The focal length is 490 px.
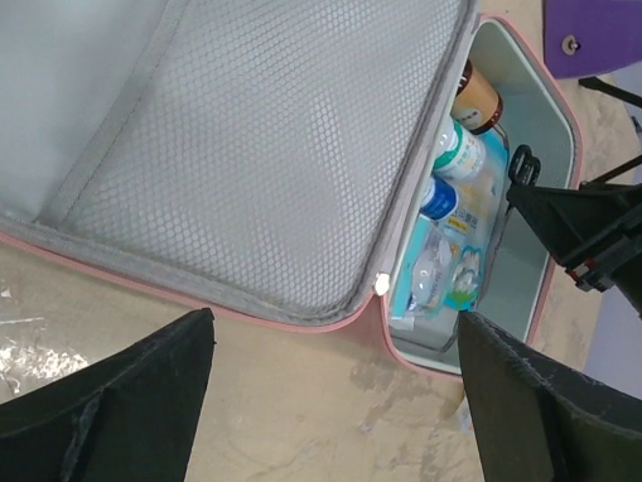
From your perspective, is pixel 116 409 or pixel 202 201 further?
pixel 202 201

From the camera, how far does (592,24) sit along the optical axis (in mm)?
510

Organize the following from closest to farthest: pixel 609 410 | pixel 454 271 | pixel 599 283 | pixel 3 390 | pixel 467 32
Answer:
pixel 609 410 < pixel 3 390 < pixel 467 32 < pixel 599 283 < pixel 454 271

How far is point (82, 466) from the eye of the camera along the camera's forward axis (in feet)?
0.26

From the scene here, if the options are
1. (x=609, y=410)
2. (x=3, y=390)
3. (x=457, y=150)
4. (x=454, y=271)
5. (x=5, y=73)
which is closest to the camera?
(x=609, y=410)

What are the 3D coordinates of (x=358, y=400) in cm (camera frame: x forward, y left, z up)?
(41.8, -3.3, -13.5)

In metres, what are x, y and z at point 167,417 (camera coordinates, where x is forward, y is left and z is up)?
(0.113, 0.034, -0.039)

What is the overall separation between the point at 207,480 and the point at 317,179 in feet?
0.69

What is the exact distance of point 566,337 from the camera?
0.74m

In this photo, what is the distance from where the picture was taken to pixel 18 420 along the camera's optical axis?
73mm

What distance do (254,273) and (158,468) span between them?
0.15 metres

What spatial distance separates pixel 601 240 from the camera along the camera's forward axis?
0.34 meters

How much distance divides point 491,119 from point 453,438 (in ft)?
1.15

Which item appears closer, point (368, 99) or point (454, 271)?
point (368, 99)

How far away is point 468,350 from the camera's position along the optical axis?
0.423 ft

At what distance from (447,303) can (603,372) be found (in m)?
0.54

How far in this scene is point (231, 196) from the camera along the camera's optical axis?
243 mm

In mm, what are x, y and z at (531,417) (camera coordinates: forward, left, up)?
(83, -37, -31)

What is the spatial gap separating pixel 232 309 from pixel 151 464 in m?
0.15

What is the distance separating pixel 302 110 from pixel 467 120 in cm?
19.6

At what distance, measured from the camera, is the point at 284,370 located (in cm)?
35.6

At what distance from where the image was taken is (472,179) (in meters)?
0.42
